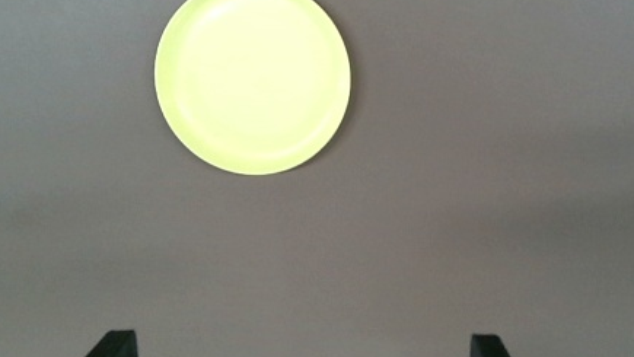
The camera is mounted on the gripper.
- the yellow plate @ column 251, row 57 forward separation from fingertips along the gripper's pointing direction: 39.3 centimetres.
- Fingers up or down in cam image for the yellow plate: Up.
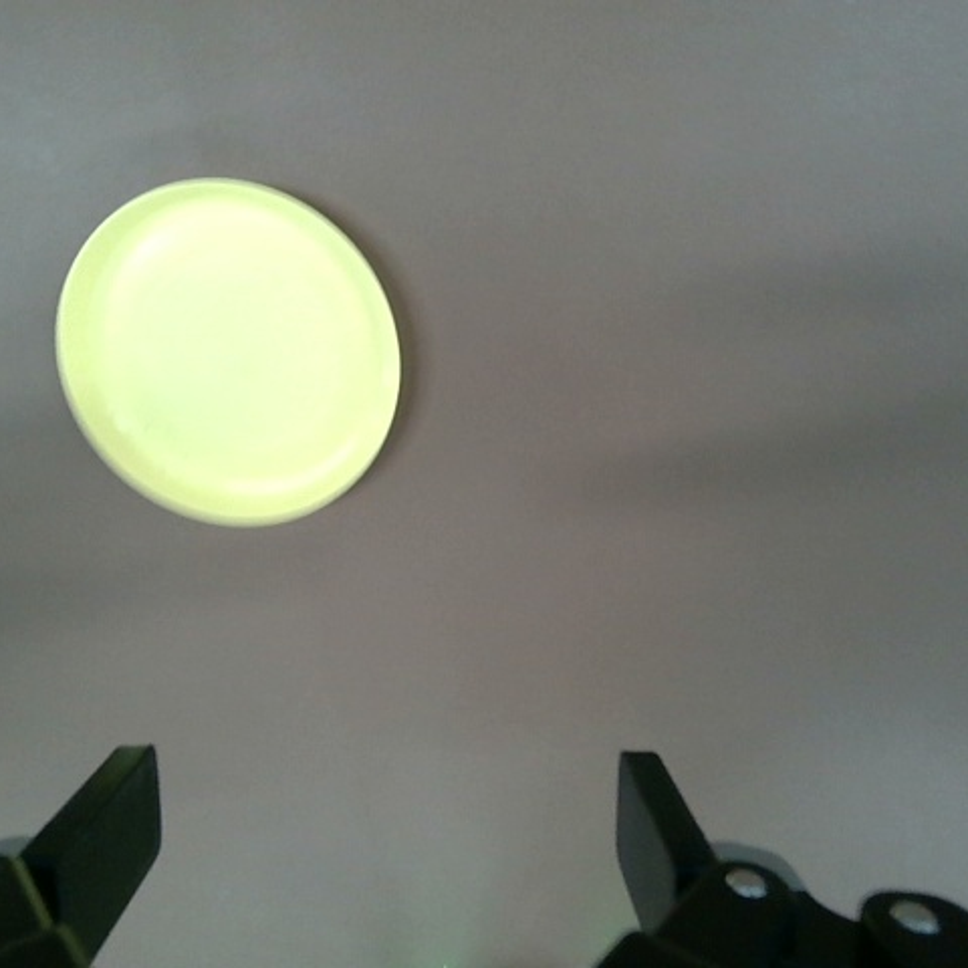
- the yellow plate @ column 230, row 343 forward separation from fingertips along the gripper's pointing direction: 28.2 centimetres.
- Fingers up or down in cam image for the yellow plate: Up.
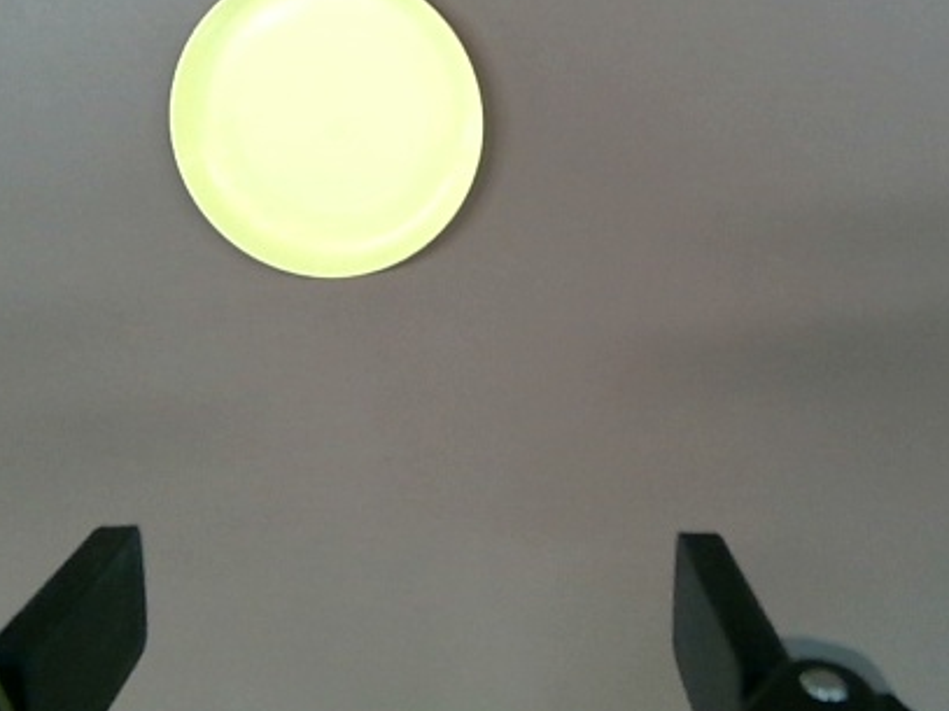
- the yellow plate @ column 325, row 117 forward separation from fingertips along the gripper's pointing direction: 39.4 centimetres.
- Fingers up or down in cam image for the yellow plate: Up.
